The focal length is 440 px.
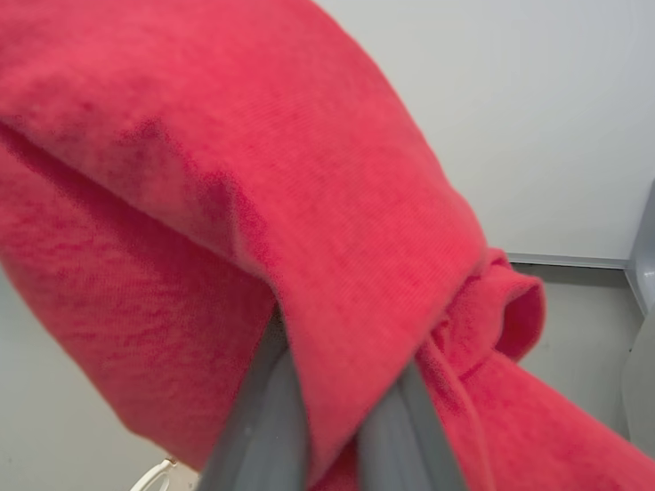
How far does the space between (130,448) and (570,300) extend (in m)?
0.74

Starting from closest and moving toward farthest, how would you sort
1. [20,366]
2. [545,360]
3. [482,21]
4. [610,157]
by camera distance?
1. [482,21]
2. [610,157]
3. [545,360]
4. [20,366]

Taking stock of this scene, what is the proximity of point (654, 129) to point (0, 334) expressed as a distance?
3.862 feet

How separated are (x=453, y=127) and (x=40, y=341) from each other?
84.0 cm

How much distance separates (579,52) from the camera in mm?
514

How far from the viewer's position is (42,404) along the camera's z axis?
2.370ft

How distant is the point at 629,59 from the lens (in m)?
0.50

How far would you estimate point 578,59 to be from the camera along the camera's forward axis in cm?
51.9

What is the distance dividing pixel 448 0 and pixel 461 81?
104mm

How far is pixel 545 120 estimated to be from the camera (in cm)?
57.7

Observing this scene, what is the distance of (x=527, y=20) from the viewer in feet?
1.67

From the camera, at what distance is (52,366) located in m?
0.78

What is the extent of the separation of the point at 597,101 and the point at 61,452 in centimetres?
90.0

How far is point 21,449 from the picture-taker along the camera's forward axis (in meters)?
0.66

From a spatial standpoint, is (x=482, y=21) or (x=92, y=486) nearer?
(x=482, y=21)

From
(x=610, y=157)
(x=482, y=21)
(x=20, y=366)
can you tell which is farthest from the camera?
(x=20, y=366)

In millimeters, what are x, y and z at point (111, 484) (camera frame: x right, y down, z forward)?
(-295, 327, 600)

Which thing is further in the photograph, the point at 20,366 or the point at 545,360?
the point at 20,366

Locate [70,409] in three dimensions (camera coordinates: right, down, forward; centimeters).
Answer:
(-41.4, 26.5, 70.8)

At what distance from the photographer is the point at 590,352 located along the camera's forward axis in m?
0.65

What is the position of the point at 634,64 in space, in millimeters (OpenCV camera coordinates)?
(375, -222, 505)

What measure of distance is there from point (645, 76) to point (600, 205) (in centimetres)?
19.4
